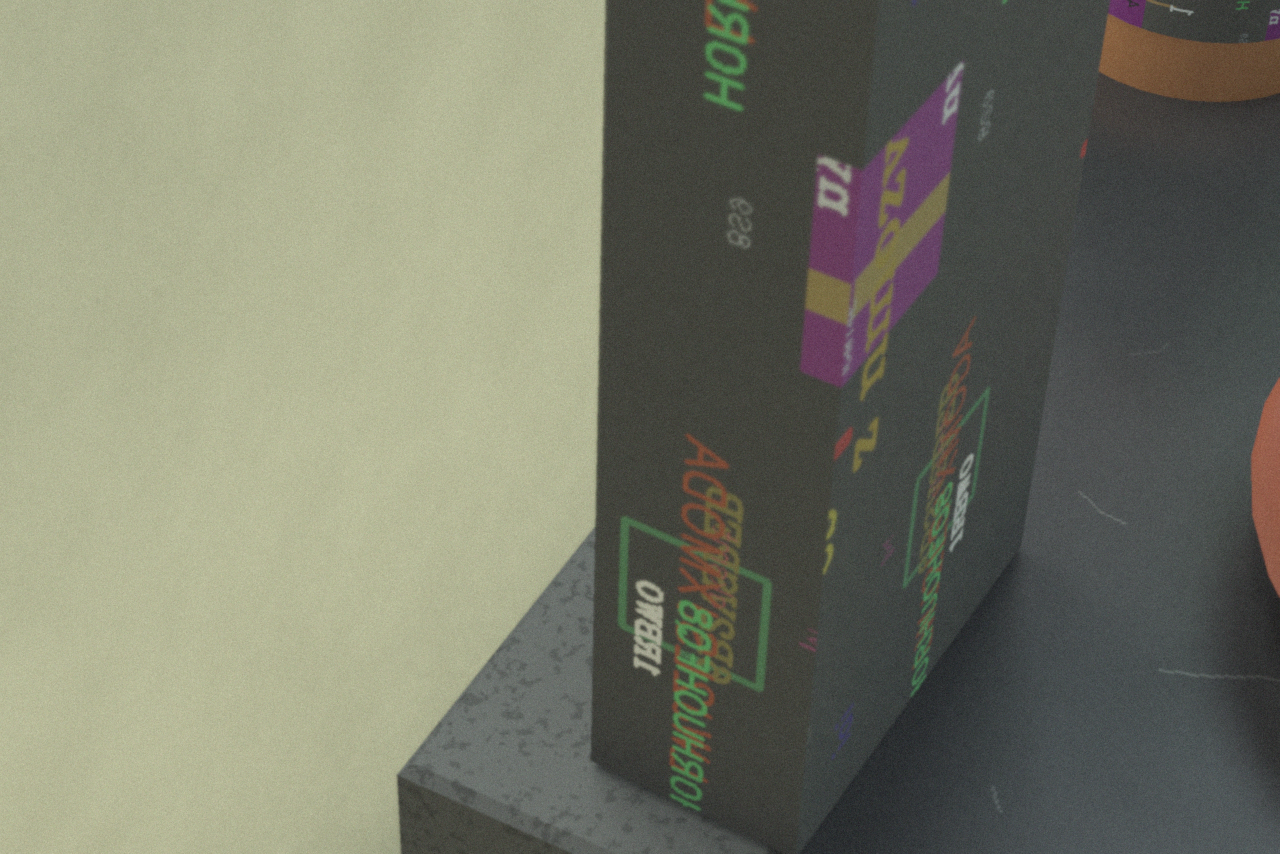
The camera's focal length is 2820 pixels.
Pixel (153, 541) lies at roughly 927 millimetres from the camera.
The 3D distance between pixel (153, 541) and pixel (685, 329) comes to 566 millimetres.
The 3D distance between pixel (494, 84) and pixel (179, 727) comes to 260 millimetres.
